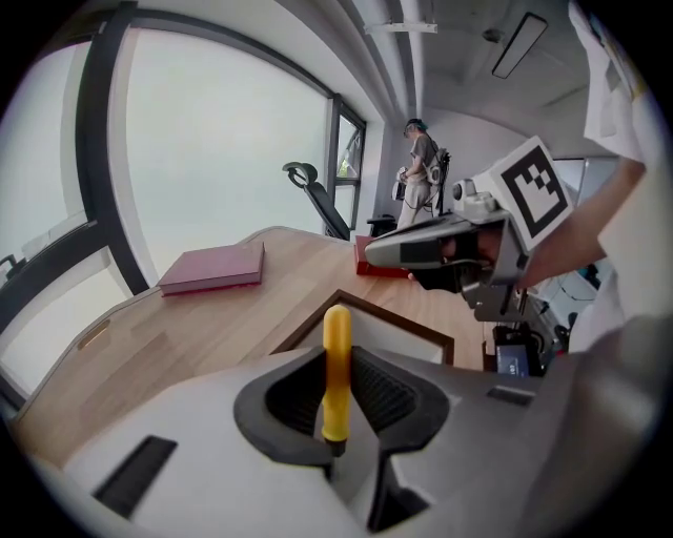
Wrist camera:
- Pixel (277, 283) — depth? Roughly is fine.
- 0.32 metres.
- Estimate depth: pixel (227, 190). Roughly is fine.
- 0.71 metres.
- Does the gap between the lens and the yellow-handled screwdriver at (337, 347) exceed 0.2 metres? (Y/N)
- N.
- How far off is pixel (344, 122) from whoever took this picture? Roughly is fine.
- 1.51 metres.
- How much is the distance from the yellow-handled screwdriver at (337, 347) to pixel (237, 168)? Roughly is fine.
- 1.02 metres.
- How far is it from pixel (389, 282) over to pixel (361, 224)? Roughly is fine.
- 2.39 metres.
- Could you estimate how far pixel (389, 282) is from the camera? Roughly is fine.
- 0.35 metres.
